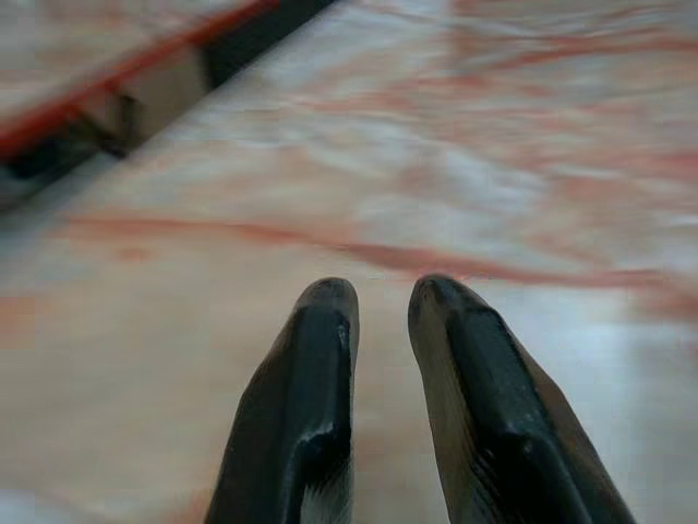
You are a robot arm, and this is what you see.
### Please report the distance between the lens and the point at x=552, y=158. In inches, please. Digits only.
10.0

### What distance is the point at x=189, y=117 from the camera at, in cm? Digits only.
31.2

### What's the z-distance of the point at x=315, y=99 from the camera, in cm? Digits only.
32.7

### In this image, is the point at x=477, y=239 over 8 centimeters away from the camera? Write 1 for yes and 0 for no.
1

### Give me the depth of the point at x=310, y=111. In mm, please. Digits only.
310

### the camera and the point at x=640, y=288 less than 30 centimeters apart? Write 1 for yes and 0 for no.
1

